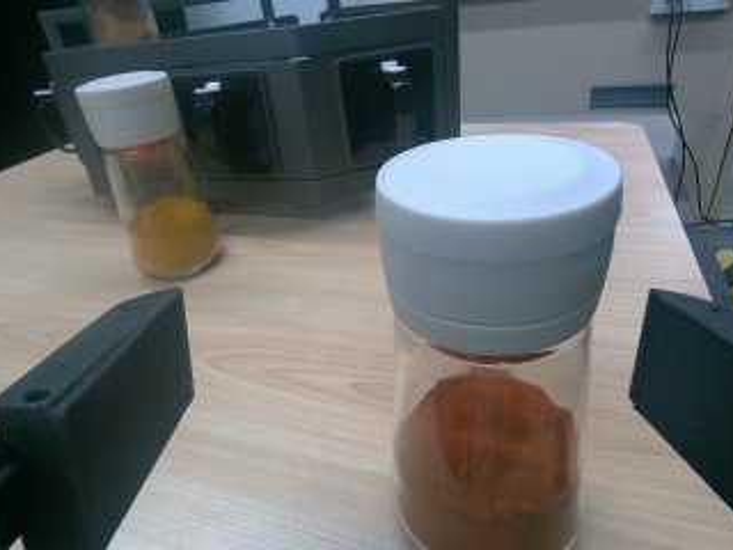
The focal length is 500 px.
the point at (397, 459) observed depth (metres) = 0.19
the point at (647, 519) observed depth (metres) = 0.21
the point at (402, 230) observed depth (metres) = 0.13
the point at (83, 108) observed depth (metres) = 0.36
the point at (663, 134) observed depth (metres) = 1.55
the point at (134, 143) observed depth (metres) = 0.36
